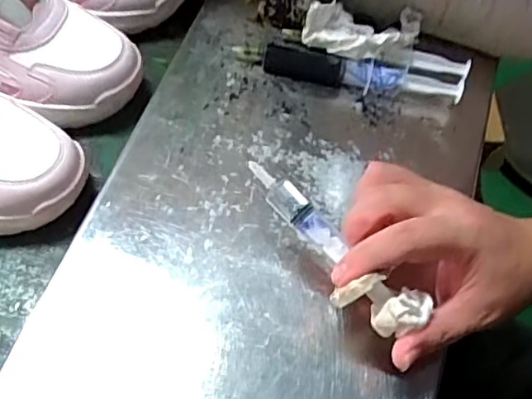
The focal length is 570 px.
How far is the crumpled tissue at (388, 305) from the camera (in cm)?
30.3
